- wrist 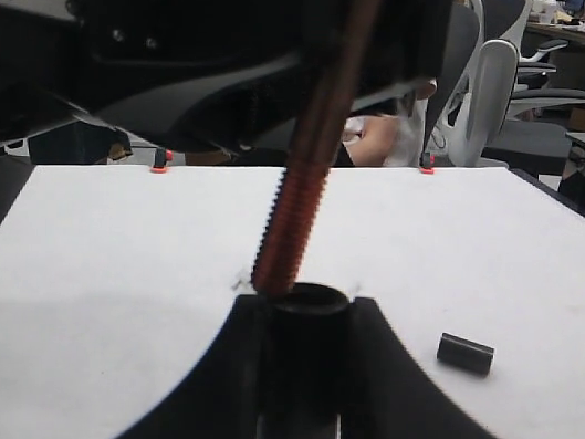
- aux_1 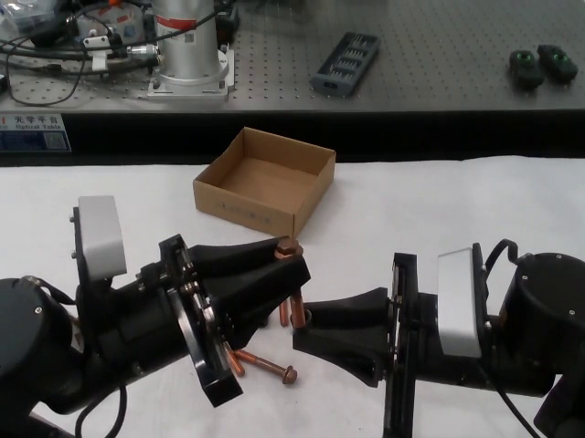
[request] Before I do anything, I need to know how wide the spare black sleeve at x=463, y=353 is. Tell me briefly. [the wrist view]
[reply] The spare black sleeve at x=463, y=353: about 2.0 cm.
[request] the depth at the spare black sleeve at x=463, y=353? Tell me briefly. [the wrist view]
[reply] About 34.8 cm from the camera.
